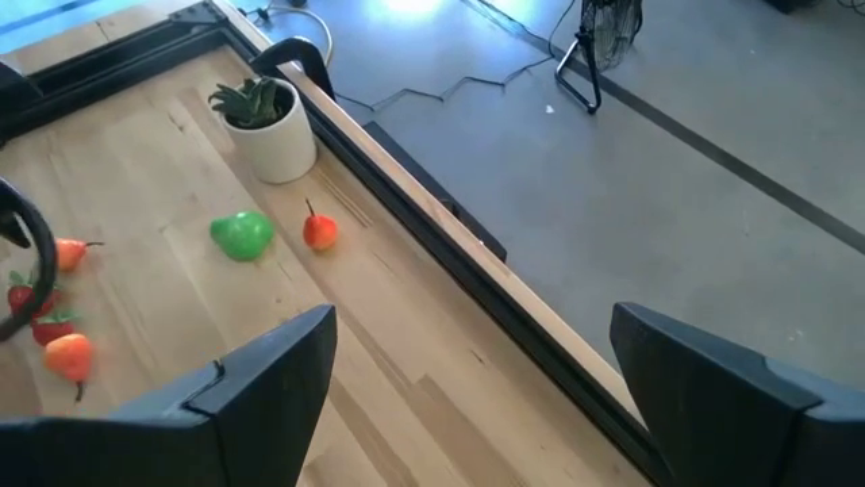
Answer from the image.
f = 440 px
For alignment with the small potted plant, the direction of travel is left.
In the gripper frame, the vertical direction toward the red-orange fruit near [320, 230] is down.
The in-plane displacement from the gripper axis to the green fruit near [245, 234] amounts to 7.5 in to the left and 3.0 in down.
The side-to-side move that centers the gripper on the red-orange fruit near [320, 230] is 4.7 in to the left.
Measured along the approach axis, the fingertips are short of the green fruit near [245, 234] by 11.1 in.
